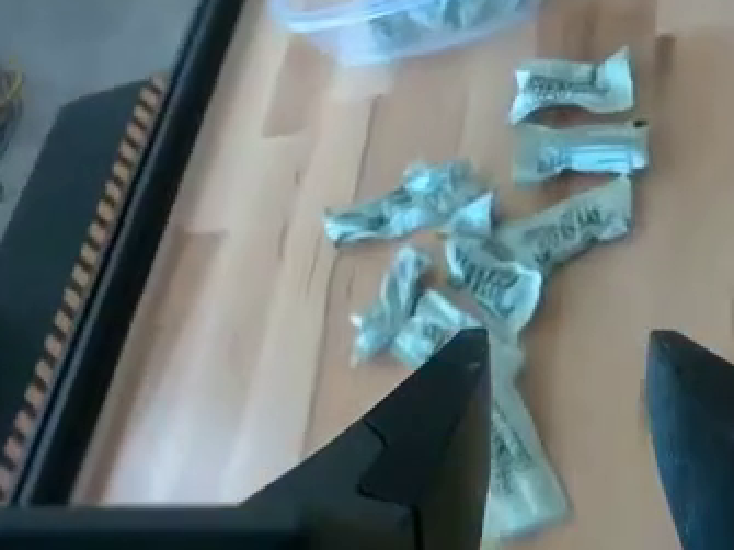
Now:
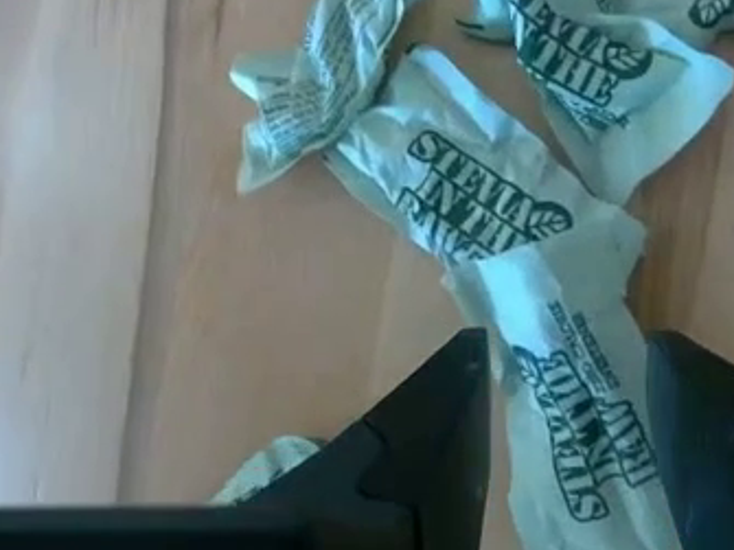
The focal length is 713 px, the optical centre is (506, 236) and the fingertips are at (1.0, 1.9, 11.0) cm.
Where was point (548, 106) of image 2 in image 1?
[480, 307]
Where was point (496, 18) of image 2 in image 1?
[455, 273]
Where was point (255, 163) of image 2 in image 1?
[358, 353]
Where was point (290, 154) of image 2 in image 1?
[373, 346]
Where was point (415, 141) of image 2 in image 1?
[425, 330]
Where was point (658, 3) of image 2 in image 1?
[524, 256]
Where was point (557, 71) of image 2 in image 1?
[477, 289]
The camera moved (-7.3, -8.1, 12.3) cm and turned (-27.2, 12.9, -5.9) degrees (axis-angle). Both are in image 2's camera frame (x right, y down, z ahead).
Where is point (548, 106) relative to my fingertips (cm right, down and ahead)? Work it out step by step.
Same point in image 1: (480, 307)
Lens distortion: small
With the camera's turn undone = (480, 307) rotated by (27.2, -12.9, 5.9) degrees = (315, -63)
Shift in x = 315 - 548 = -233 px
Pixels from centre = 315 - 506 = -191 px
Depth = (focal length × move right - pixels from centre × move ahead) / shift = (713 × (-7.3) - (-191) × 12.3) / (-233) = (-5204.9 - (-2349.3)) / (-233) = -2855.6 / (-233) = 12.3 cm
Right of the camera = (x - centre x) × depth / focal length = (548 - 506) × 12.3 / 713 = 0.7 cm
Down from the camera = (y - centre y) × depth / focal length = (106 - 236) × 12.3 / 713 = -2.2 cm
From the fingertips = (right, down, depth) - fingertips = (0.7, -2.2, 12.3) - (1.0, 1.9, 11.0) = (-0.3, -4.1, 1.3) cm
If I closed now, would that point be between the fingertips? no
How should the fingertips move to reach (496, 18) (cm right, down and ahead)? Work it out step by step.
Same point in image 1: (455, 273)
Lens distortion: small
With the camera's turn undone = (455, 273) rotated by (27.2, -12.9, 5.9) degrees = (287, -109)
Shift in x = 287 - 496 = -209 px
Pixels from centre = 287 - 506 = -219 px
Depth = (focal length × move right - pixels from centre × move ahead) / shift = (713 × (-7.3) - (-219) × 12.3) / (-209) = (-5204.9 - (-2693.7)) / (-209) = -2511.2 / (-209) = 12.0 cm
Right of the camera = (x - centre x) × depth / focal length = (496 - 506) × 12.0 / 713 = -0.2 cm
Down from the camera = (y - centre y) × depth / focal length = (18 - 236) × 12.0 / 713 = -3.7 cm
From the fingertips = (right, down, depth) - fingertips = (-0.2, -3.7, 12.0) - (1.0, 1.9, 11.0) = (-1.2, -5.6, 1.0) cm
If I closed now, would that point be between the fingertips? no
